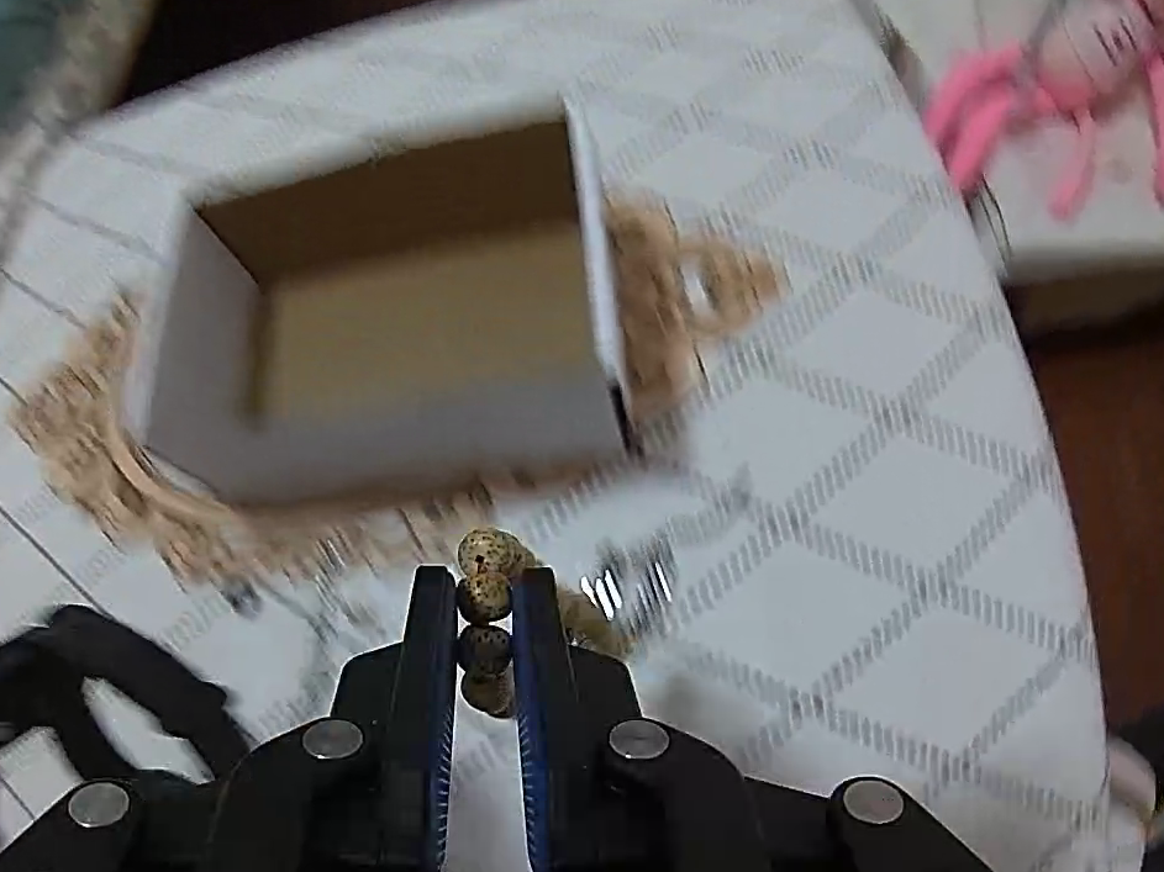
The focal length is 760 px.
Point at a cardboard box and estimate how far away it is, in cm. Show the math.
Position in the image: (395, 322)
Opposite edges: (336, 169), (399, 491)
Size in pixels = sqrt((399 - 336)**2 + (491 - 169)**2) = 328 px
Actual size ~ 14.1 cm
Distance = focal length * actual size / size in pixels = 760 * 14.1 / 328 = 32.7 cm
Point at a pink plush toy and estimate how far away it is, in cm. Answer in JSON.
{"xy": [1074, 72], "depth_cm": 52.7}
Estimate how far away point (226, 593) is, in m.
0.306
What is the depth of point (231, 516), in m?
0.321
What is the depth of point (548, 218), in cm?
33.6
